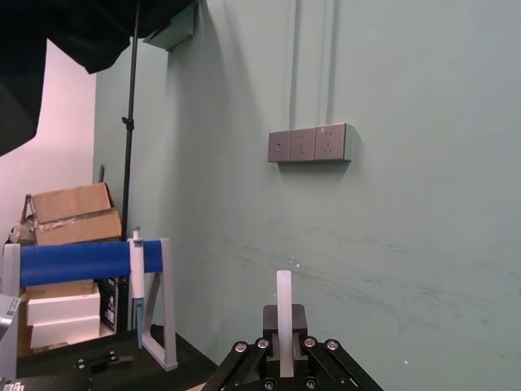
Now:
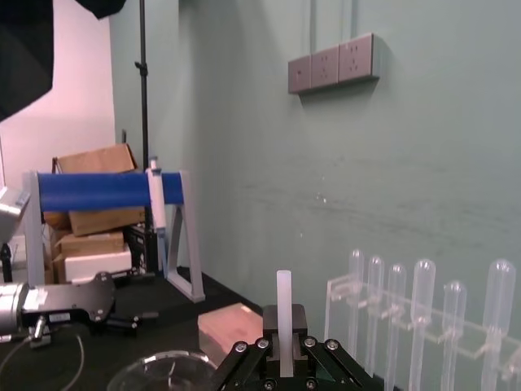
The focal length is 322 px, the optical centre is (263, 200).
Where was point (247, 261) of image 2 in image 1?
[220, 314]
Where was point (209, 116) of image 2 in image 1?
[191, 168]
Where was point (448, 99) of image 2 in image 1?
[410, 191]
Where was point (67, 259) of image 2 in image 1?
[30, 301]
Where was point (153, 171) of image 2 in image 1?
[135, 242]
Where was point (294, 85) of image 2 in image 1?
[273, 155]
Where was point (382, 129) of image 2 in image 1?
[352, 208]
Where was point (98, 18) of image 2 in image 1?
[89, 72]
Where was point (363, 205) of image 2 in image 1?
[333, 275]
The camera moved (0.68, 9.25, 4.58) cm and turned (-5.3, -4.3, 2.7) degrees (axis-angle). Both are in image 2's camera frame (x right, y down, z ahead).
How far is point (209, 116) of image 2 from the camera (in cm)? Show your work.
Same point in image 1: (191, 168)
Lens distortion: small
Corrected for the turn = (191, 168) rotated by (5.3, 4.3, -2.7) degrees = (213, 141)
Parallax in y = 141 - 116 = 25 px
Pixels from centre = 141 - 200 = -59 px
Depth = (focal length * move down - pixels from centre * move ahead) / parallax = (322 * 9.25 - (-59) * 4.58) / 25 = (2978.5 - (-270.22)) / 25 = 3248.72 / 25 = 129.9 cm
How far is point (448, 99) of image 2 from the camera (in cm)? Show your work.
Same point in image 1: (410, 191)
Lens distortion: small
Corrected for the turn = (410, 191) rotated by (5.3, 4.3, -2.7) degrees = (440, 152)
Parallax in y = 152 - 99 = 53 px
Pixels from centre = 152 - 200 = -48 px
Depth = (focal length * move down - pixels from centre * move ahead) / parallax = (322 * 9.25 - (-48) * 4.58) / 53 = (2978.5 - (-219.84)) / 53 = 3198.34 / 53 = 60.3 cm
